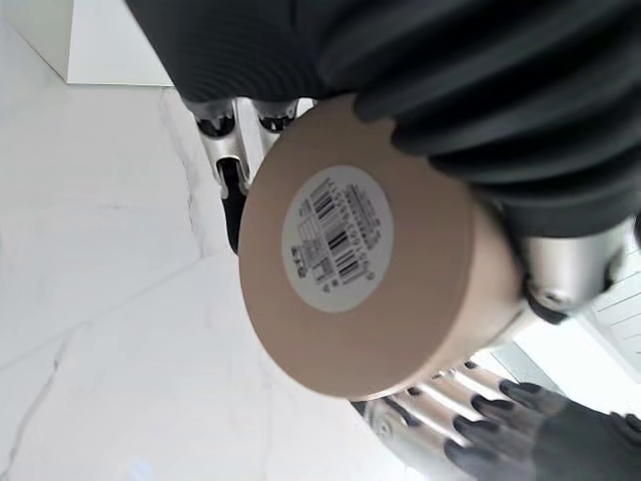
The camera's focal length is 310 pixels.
[request] From this vantage point, how far off is the spot at (522, 225), in millimeters? Digits only.
[reply] 63
[request] From this vantage point, how far off is the spot at (396, 276), in millimeters? Digits only.
[reply] 71
[request] From this vantage point, how far off is the spot at (166, 37), in millimeters? Digits only.
[reply] 60
[request] From this vantage point, how far off is the spot at (166, 250), in millimeters? Digits only.
[reply] 543
[request] From this vantage point, how far off is the spot at (288, 350), in millimeters? Digits only.
[reply] 94
[request] From this vantage point, how far off is the spot at (124, 253), in millimeters? Digits only.
[reply] 521
[request] In this picture, how far from the camera is the spot at (544, 192), in millimeters? Digits only.
[reply] 55
[request] Compute the norm of the vector from the spot at (166, 250) to the spot at (124, 253). Report lengths in millimeters. Digits only.
[reply] 63
